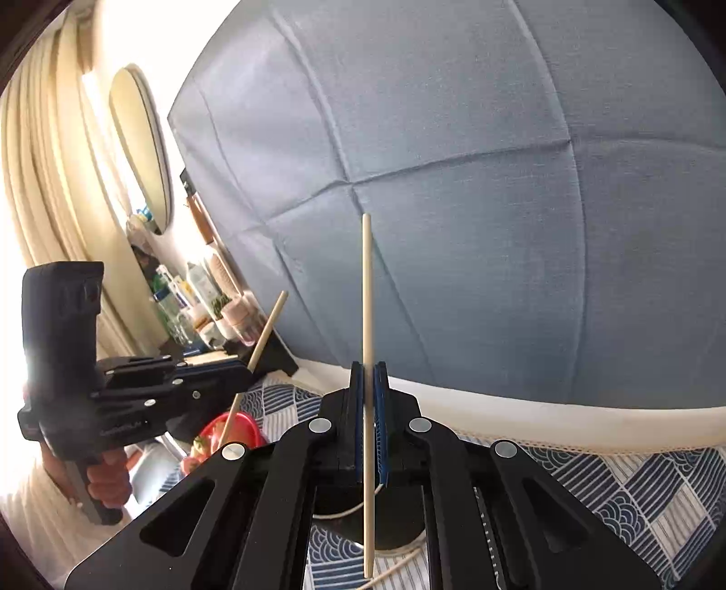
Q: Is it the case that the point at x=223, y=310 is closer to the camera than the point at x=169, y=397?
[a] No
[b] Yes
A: a
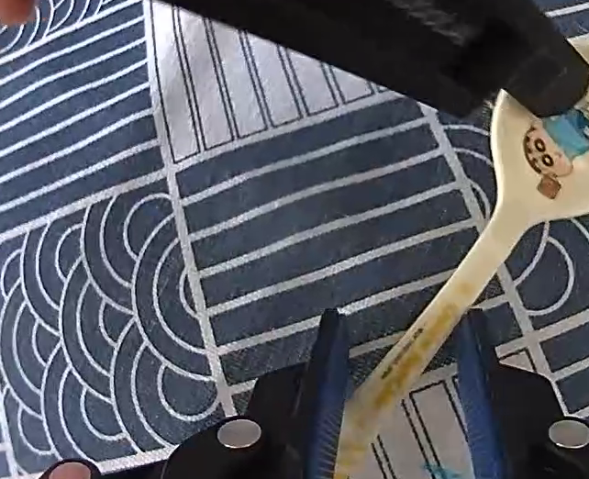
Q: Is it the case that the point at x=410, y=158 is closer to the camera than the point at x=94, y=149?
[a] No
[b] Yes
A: b
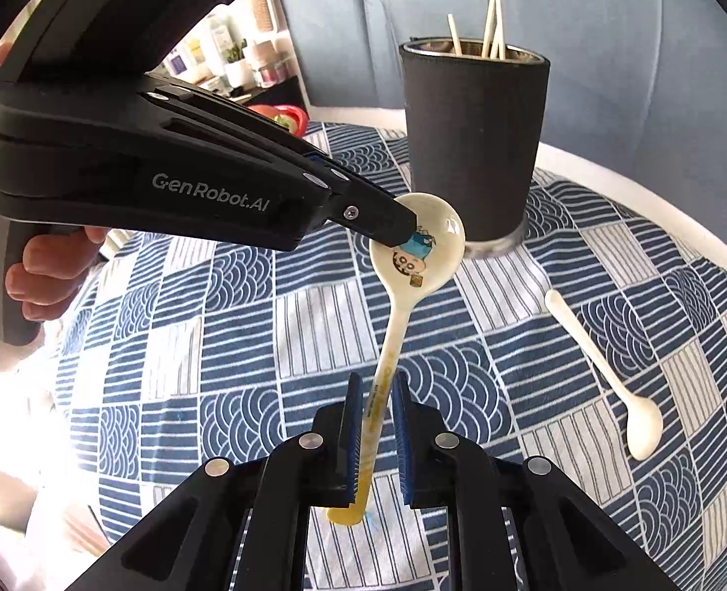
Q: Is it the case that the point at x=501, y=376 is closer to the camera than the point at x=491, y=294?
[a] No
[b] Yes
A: b
